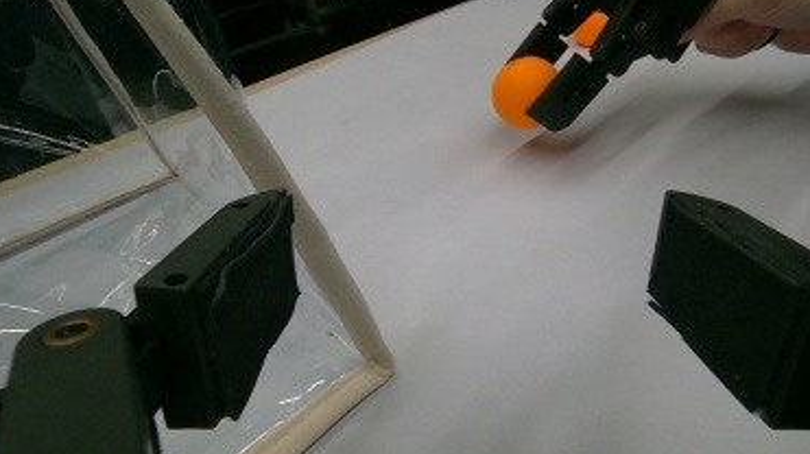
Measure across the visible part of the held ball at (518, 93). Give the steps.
Physical size ≈ 3.7 cm
Edge pixels: (509, 123), (531, 57)
Size in pixels = √((531 − 509)² + (123 − 57)²) = 70 px
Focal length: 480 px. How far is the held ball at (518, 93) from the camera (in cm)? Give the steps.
Distance from the camera = focal length × physical size / size in pixels = 480 × 3.7 / 70 = 25.4 cm
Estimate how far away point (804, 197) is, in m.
0.227
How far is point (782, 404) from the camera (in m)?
0.067
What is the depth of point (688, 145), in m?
0.278
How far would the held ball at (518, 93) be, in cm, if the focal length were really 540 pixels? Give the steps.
Distance from the camera = focal length × physical size / size in pixels = 540 × 3.7 / 70 = 28.5 cm
